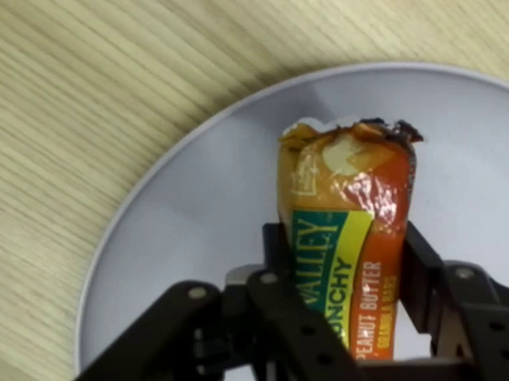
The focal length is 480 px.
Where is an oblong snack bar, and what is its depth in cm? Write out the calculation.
Position in the image: (344, 165)
Endpoints: (285, 227), (401, 243)
Size in the image = √((401 − 285)² + (243 − 227)²) = 117 px
Actual size ≈ 3.5 cm
Distance = focal length × actual size / size in the image = 480 × 3.5 / 117 = 14.4 cm
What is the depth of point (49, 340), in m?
0.23
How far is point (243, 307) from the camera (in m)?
0.12
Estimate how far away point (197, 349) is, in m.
0.12
